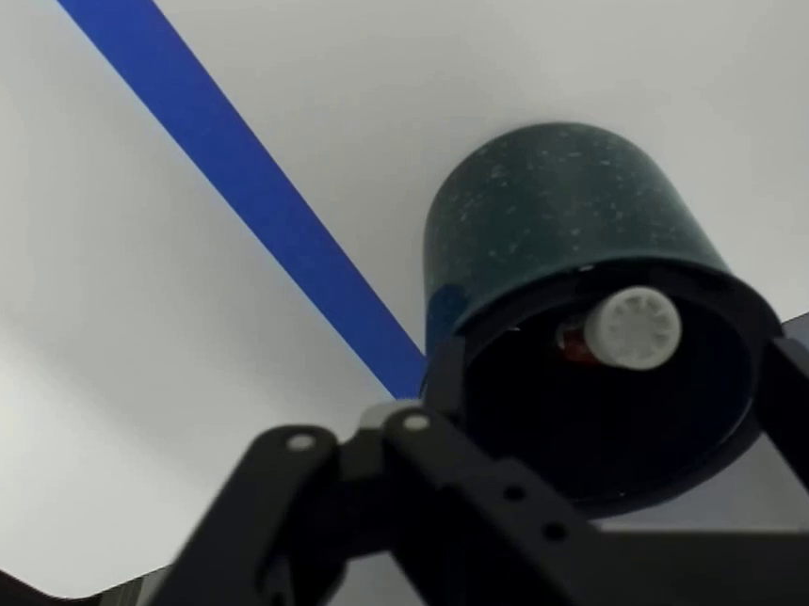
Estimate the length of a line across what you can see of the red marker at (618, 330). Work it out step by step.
Real size ~ 1.7 cm
Edges: (604, 300), (638, 369)
Size in pixels = sqrt((638 - 604)**2 + (369 - 300)**2) = 77 px
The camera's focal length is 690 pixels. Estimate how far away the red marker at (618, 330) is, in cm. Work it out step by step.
Depth = focal length * real size / size in pixels = 690 * 1.7 / 77 = 15.2 cm
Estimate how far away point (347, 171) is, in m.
0.234
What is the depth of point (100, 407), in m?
0.291
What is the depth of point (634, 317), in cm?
15.6
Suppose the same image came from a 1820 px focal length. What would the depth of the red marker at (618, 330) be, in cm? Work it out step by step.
Depth = focal length * real size / size in pixels = 1820 * 1.7 / 77 = 40.2 cm
